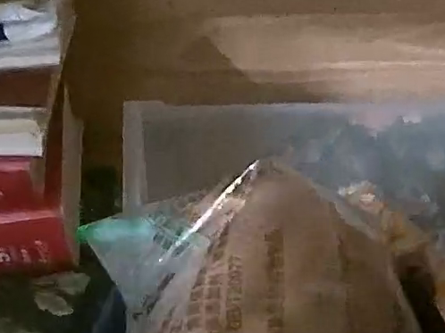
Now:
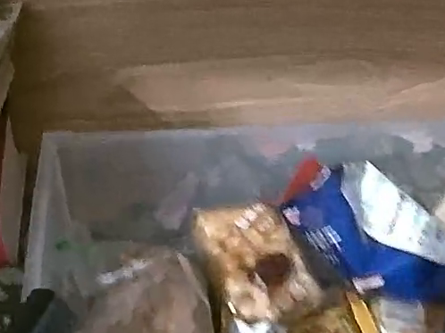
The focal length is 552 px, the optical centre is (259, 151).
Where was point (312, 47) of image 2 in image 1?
[425, 5]
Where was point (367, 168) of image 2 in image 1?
moved
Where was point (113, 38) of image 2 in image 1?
out of view
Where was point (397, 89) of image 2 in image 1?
out of view
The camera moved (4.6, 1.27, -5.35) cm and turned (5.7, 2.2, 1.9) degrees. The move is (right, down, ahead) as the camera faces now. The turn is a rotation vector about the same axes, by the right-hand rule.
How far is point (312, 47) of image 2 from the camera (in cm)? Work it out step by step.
Same point in image 1: (425, 5)
Lens distortion: too large to triangulate
Depth by eye ≈ 36.2 cm
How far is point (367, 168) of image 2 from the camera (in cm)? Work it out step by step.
Same point in image 1: it moved, so can't triangulate
Depth by eye ≈ 24.9 cm
